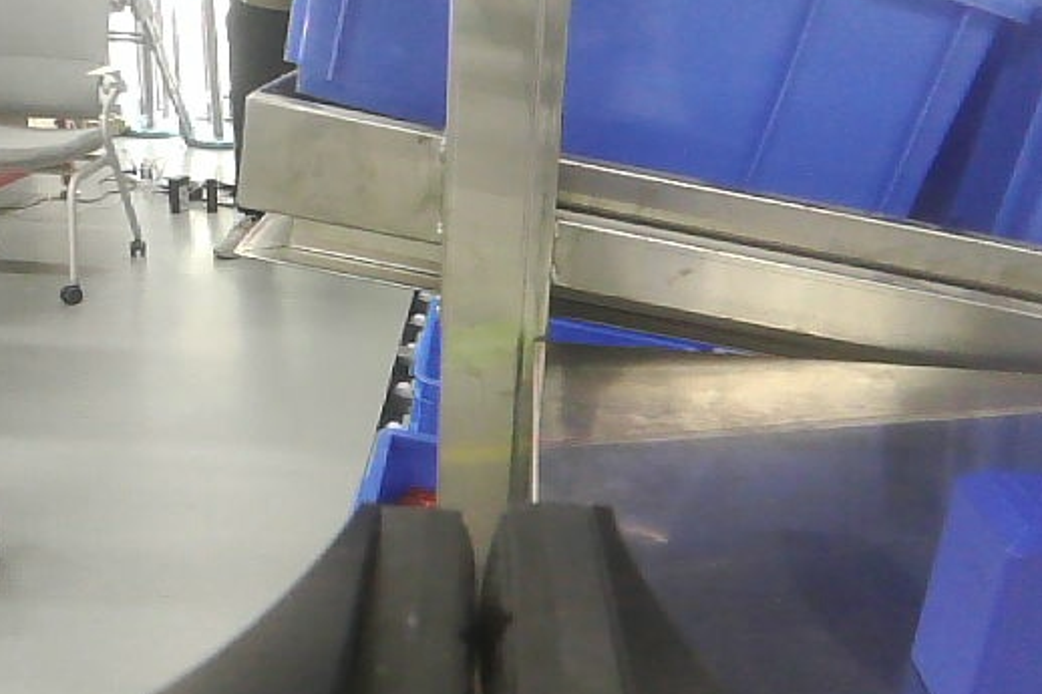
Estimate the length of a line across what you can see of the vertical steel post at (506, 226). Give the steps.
Real span ≈ 6.0 cm
Edges: (444, 224), (552, 229)
Span in pixels = √((552 - 444)² + (229 - 224)²) = 108 px
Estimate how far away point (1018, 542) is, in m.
0.270
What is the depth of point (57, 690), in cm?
130.9
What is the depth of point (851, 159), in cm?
66.8
